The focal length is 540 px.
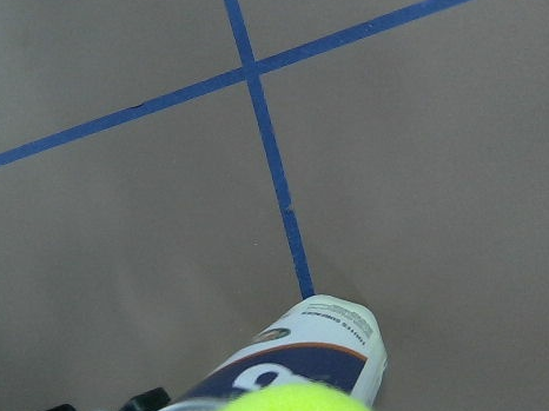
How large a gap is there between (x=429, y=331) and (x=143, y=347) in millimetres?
217

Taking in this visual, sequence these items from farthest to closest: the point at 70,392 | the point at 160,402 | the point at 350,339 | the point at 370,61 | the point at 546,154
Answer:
the point at 70,392
the point at 370,61
the point at 546,154
the point at 350,339
the point at 160,402

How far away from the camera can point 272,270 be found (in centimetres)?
39.5

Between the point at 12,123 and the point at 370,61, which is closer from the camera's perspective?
the point at 370,61

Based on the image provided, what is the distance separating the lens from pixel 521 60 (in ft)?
1.15

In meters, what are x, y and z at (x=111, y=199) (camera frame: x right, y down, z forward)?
(-0.129, -0.005, 0.426)

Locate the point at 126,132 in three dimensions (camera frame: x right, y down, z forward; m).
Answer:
(-0.115, -0.057, 0.422)

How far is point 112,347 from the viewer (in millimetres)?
429

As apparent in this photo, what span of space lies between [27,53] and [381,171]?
0.30m

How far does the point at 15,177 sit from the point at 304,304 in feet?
0.89

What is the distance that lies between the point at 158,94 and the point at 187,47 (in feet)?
0.14

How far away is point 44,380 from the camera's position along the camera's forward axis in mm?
446

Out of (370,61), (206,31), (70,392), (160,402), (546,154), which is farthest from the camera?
(70,392)

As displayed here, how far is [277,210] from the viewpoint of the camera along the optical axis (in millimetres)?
393

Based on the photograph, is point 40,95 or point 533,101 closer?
point 533,101

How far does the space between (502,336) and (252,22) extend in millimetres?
274

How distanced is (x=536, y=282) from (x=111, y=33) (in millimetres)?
353

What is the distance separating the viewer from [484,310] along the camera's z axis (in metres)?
0.36

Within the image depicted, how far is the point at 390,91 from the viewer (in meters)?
0.37

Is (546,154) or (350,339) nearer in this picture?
(350,339)

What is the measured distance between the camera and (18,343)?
17.79 inches

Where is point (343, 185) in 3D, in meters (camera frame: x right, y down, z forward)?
(0.048, -0.014, 0.381)

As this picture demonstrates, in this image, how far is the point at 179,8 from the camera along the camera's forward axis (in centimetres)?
40.9
